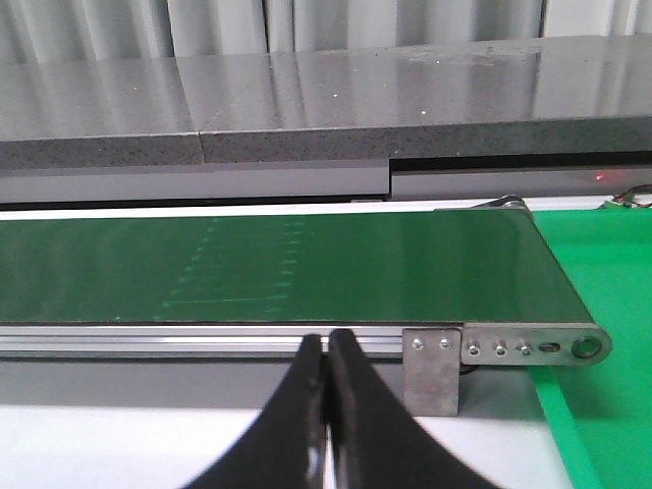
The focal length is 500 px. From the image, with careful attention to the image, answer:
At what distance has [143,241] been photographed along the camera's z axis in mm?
417

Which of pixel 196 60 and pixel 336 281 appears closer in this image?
pixel 336 281

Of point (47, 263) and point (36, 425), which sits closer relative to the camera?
point (36, 425)

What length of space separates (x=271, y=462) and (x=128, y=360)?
340mm

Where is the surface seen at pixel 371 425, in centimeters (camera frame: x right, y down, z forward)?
(0.6, 2.9, 7.6)

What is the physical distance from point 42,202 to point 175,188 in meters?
0.182

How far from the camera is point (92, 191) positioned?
2.095 ft

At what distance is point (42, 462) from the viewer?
32.1 cm

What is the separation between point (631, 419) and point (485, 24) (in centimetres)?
91.5

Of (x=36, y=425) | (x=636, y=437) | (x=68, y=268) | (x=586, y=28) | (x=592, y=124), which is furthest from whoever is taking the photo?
(x=586, y=28)

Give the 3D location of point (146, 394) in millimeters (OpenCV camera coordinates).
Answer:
(-134, 117, 367)

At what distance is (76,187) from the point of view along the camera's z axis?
63.7cm

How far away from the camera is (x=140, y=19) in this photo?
40.85 inches

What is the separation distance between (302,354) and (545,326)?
22.8 cm

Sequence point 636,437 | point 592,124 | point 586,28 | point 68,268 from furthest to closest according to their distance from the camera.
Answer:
point 586,28, point 592,124, point 68,268, point 636,437

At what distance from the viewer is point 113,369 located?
39.2 centimetres

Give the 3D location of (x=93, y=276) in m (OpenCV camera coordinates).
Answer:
(-0.177, 0.032, 0.375)

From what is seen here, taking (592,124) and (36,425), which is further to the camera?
(592,124)

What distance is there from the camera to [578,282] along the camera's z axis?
0.436 metres

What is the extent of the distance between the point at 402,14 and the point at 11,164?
763mm

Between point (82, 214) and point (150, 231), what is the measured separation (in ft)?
0.808

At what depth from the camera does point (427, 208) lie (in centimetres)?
59.0

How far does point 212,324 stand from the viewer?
0.318 metres
